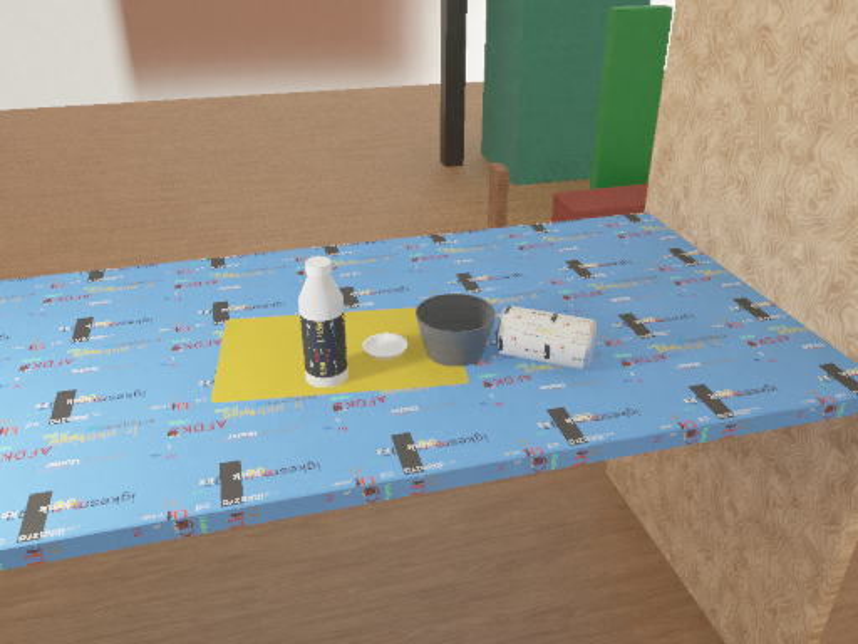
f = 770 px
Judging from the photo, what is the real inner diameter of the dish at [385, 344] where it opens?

~6 centimeters.

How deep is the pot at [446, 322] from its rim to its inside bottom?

~5 centimeters.

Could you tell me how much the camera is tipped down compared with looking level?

~30°.

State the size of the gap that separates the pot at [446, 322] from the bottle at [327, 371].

~10 centimeters.

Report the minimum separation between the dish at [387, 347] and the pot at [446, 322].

~2 centimeters.

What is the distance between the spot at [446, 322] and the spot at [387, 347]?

~9 centimeters.

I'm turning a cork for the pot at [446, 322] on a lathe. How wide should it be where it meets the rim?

~10 centimeters.

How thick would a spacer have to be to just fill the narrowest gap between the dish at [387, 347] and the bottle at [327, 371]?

~4 centimeters.

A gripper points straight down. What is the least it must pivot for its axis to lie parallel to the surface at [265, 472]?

~90°.

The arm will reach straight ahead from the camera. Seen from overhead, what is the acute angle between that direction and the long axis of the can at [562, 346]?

~70°.

